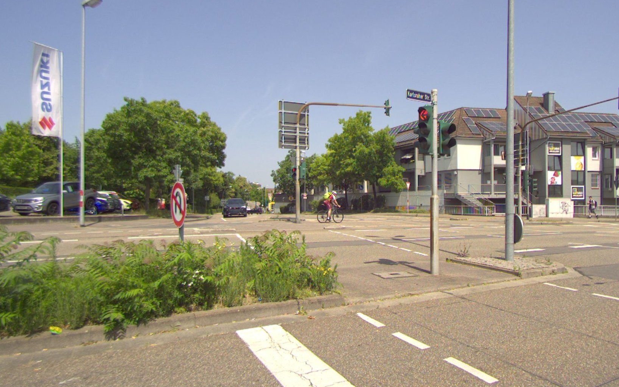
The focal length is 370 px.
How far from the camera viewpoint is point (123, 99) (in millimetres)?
24249

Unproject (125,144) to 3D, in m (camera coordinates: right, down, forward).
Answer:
(-12.48, -3.20, 26.17)

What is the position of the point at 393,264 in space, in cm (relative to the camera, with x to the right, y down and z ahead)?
(178, 144, 780)

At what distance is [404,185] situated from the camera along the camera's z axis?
3914 cm

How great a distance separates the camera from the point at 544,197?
1262 inches

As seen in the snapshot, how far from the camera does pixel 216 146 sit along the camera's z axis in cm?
6121

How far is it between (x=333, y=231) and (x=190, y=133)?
1504 cm

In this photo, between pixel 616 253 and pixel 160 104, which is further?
pixel 160 104

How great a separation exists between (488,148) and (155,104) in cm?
3103

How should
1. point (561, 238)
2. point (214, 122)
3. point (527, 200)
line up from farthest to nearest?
point (214, 122)
point (527, 200)
point (561, 238)

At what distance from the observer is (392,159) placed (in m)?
42.5

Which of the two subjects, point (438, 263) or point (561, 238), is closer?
point (438, 263)

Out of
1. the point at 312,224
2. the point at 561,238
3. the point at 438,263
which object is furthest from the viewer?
the point at 312,224

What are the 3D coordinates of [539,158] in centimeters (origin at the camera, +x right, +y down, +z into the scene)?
(2394, -350, 3757)

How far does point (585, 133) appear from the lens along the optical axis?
1600 inches

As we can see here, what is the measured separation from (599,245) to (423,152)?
8.79m

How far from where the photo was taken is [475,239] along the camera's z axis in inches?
496

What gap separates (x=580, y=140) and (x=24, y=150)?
5461cm

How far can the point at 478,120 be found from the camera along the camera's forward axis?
3961cm

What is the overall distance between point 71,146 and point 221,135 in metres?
30.7

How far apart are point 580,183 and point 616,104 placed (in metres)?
23.1

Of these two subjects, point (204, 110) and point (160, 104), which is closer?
point (160, 104)

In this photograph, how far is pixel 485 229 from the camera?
1672cm
